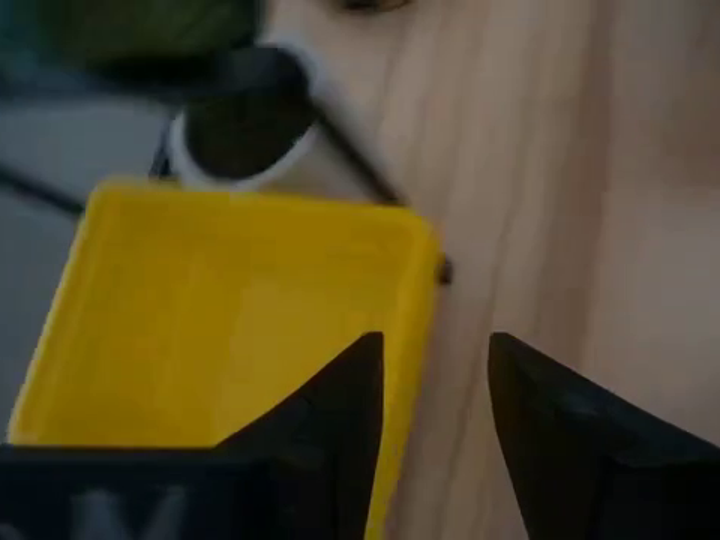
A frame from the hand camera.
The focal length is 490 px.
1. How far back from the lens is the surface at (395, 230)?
It's about 172 millimetres away.
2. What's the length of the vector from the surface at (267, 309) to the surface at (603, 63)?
233 millimetres
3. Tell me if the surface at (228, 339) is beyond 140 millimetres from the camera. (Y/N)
Y.
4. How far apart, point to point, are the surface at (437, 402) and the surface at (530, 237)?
Best guess: 102 millimetres.
